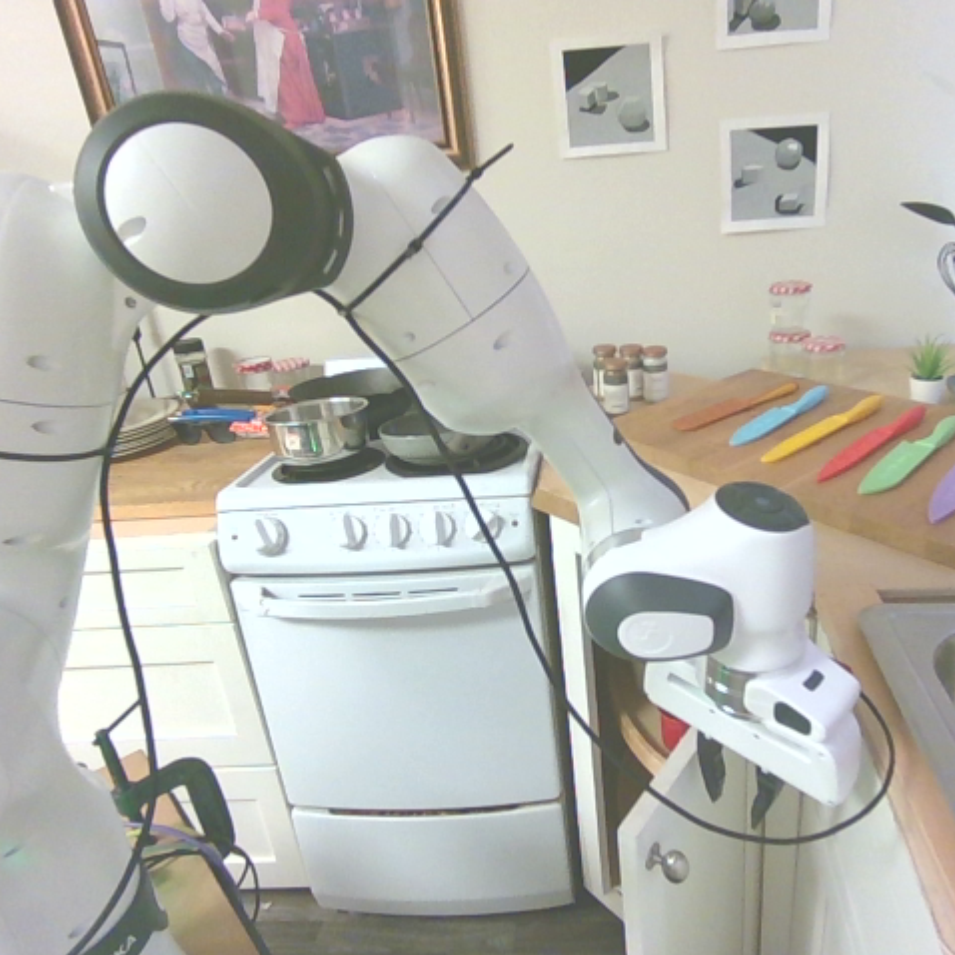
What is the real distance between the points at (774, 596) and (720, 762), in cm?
24.8
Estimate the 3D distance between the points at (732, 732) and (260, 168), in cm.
56.0
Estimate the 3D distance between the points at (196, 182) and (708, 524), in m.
0.38
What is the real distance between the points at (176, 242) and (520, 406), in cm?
21.0
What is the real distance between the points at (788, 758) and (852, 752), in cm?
5.3
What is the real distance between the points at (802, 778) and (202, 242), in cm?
57.8
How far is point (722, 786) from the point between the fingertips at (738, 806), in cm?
2.3
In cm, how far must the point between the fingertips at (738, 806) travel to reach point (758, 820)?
3.3
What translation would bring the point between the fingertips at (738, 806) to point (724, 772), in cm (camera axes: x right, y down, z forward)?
-1.3, -3.1, 0.4
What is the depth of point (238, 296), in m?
0.38
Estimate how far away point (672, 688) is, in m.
0.71
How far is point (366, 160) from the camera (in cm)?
42.9
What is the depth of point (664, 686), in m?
0.72
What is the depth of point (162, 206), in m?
0.34
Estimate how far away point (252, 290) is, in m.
0.38
